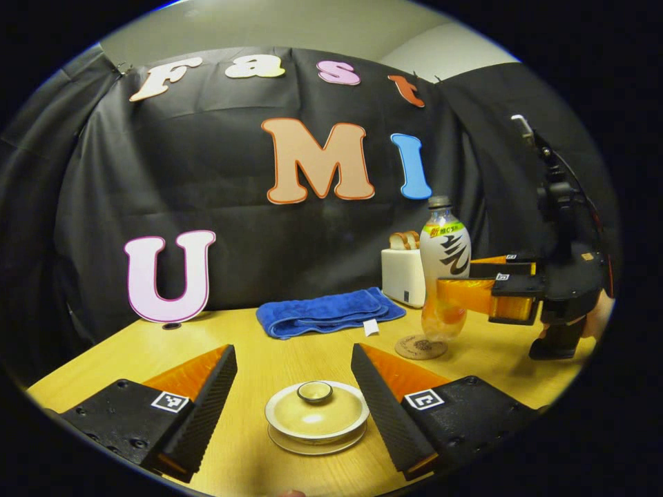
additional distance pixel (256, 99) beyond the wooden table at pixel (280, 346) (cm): 18.6
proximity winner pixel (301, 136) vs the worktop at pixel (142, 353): worktop at pixel (142, 353)
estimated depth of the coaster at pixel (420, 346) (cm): 33.9
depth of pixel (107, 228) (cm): 43.1
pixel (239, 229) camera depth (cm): 62.7
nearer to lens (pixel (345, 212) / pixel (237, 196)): pixel (237, 196)
